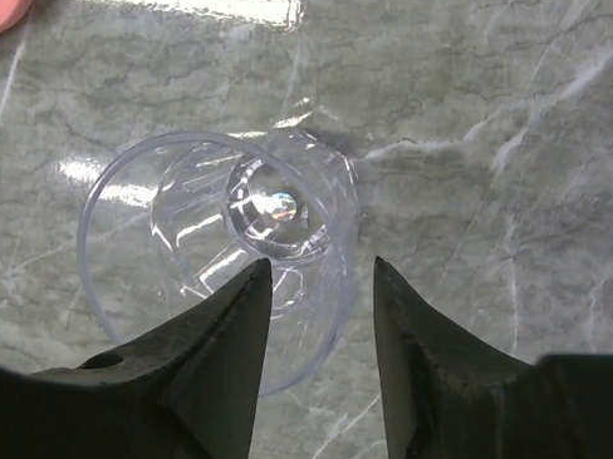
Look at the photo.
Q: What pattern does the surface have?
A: It has a grey marble pattern with pale and dark veins.
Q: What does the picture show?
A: A clear plastic cup sits on a grey marbled surface, with a black two-fingered gripper reaching in from the bottom of the view.
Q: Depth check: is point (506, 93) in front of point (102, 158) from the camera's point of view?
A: Yes.
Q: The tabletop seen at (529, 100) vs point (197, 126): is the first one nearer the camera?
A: Yes.
